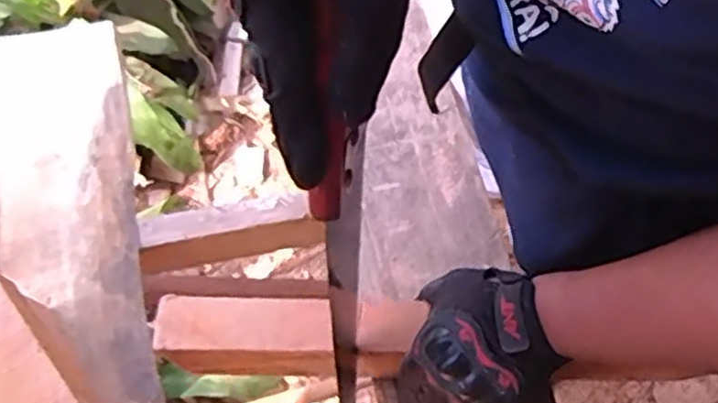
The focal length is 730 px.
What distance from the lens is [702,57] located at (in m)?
0.247

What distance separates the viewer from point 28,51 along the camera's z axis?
91.3cm

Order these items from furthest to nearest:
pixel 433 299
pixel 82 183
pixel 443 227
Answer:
1. pixel 82 183
2. pixel 443 227
3. pixel 433 299

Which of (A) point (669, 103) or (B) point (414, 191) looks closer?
(A) point (669, 103)

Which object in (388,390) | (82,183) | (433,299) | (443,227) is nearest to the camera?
(433,299)

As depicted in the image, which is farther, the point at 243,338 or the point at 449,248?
the point at 449,248

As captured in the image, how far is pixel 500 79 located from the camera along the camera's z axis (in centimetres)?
43.5

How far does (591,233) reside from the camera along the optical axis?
0.463 m

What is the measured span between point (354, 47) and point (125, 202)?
0.531 m

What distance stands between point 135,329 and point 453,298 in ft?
1.097

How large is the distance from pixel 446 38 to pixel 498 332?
20.6 centimetres

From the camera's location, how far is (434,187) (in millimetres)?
736

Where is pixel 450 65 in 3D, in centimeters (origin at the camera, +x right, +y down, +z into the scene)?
(5.7, -8.3, 44.7)

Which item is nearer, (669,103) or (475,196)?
(669,103)

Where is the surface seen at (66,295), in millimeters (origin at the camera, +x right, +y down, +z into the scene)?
(-271, 90, 733)

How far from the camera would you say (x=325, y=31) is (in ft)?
1.105

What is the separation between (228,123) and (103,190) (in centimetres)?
84.9

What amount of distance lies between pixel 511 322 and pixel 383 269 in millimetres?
214

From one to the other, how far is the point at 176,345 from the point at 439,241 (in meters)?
0.257

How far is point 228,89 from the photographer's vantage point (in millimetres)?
1660

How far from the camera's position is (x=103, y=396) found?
687 millimetres

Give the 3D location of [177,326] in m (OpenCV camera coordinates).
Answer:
(-0.140, 0.099, 0.598)

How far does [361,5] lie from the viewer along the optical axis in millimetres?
327
